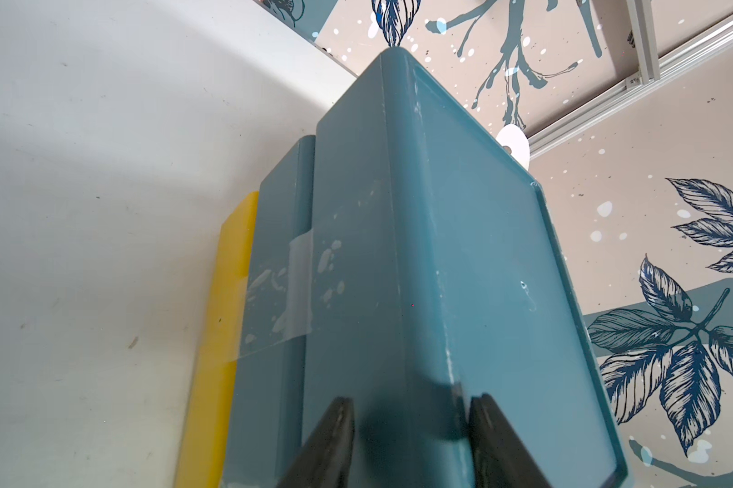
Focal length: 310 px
The gripper is lined up with the yellow strip once it moves 4.6 inches left and 3.2 inches down.
The scene depth at the yellow strip is 6.9 inches.
